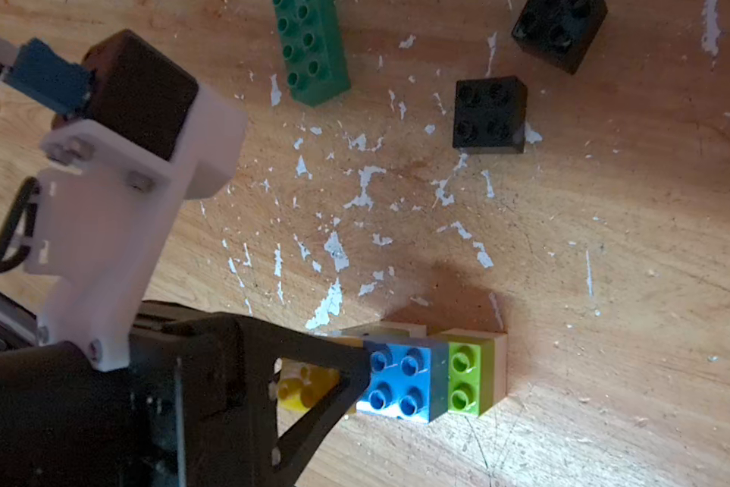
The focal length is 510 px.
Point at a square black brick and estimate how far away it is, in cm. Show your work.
Location: (562, 15)
Edge pixels: (526, 2), (594, 37)
Size in pixels = sqrt((594 - 526)**2 + (37 - 2)**2) = 76 px
Physical size ~ 3.6 cm
Distance = focal length * physical size / size in pixels = 510 * 3.6 / 76 = 24.2 cm
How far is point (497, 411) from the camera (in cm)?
27.1
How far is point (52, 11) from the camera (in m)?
0.457
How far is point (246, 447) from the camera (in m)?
0.167
